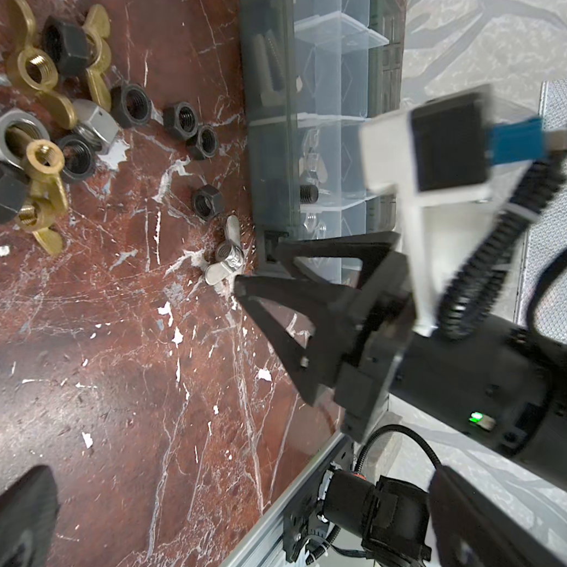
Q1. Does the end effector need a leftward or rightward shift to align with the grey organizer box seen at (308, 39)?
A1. right

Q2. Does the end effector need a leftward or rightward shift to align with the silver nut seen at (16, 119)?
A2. left

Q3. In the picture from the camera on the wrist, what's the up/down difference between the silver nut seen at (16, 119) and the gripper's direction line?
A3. up by 7.4 cm

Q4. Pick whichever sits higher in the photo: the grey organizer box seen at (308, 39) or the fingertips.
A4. the grey organizer box seen at (308, 39)

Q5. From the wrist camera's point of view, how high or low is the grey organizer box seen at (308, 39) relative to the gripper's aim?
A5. up by 11.7 cm

